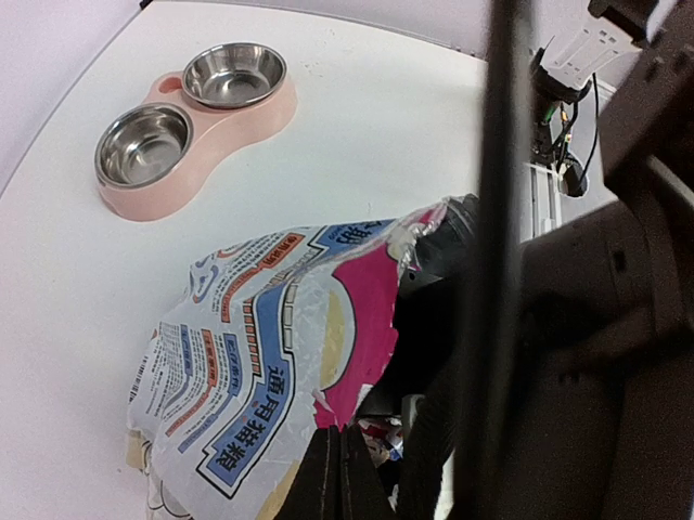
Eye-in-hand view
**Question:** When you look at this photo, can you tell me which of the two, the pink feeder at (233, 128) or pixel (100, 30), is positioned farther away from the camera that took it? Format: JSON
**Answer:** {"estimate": "pixel (100, 30)"}

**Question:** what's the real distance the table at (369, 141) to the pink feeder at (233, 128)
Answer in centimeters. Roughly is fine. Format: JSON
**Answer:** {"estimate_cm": 18}

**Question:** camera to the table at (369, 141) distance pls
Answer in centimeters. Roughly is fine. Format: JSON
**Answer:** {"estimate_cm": 48}

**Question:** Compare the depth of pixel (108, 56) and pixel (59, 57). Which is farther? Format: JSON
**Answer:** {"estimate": "pixel (108, 56)"}

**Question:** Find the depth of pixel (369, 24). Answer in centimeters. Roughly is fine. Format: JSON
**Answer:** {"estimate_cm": 60}

